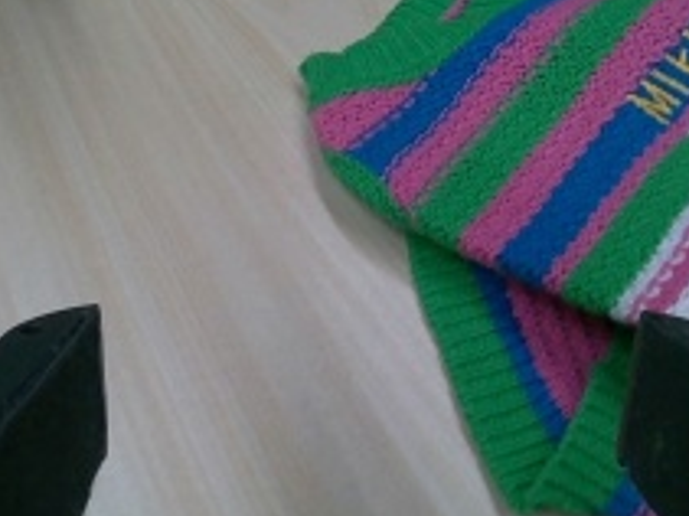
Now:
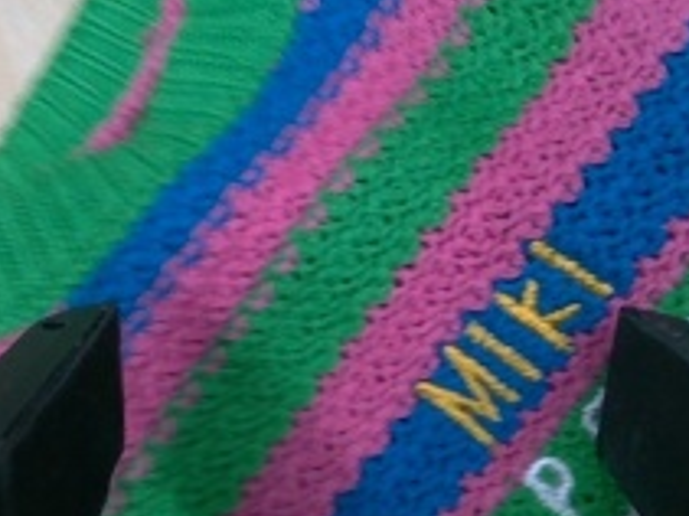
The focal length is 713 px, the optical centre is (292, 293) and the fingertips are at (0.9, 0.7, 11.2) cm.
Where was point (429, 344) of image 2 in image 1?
[632, 77]
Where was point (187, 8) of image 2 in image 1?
out of view
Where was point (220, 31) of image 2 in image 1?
out of view
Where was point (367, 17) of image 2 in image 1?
out of view
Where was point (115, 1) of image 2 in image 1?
out of view
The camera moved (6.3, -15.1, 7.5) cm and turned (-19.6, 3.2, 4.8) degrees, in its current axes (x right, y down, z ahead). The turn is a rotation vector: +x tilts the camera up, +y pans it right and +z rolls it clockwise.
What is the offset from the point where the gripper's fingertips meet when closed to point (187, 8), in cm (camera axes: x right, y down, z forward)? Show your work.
In image 1: out of view, so can't triangulate
Estimated depth ~ 13.2 cm
Right of the camera = (x - centre x) * depth / focal length = (187 - 292) * 13.2 / 713 = -1.9 cm
Down from the camera = (y - centre y) * depth / focal length = (8 - 293) * 13.2 / 713 = -5.3 cm
From the fingertips = (right, down, depth) - fingertips = (-1.9, -5.3, 13.2) - (0.9, 0.7, 11.2) = (-2.8, -6.0, 2.0) cm
Between the fingers? no
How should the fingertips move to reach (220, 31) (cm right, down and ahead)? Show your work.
In image 1: out of view, so can't triangulate
Estimated depth ~ 12.9 cm
Right of the camera = (x - centre x) * depth / focal length = (220 - 292) * 12.9 / 713 = -1.3 cm
Down from the camera = (y - centre y) * depth / focal length = (31 - 293) * 12.9 / 713 = -4.7 cm
From the fingertips = (right, down, depth) - fingertips = (-1.3, -4.7, 12.9) - (0.9, 0.7, 11.2) = (-2.2, -5.4, 1.7) cm
Between the fingers? no
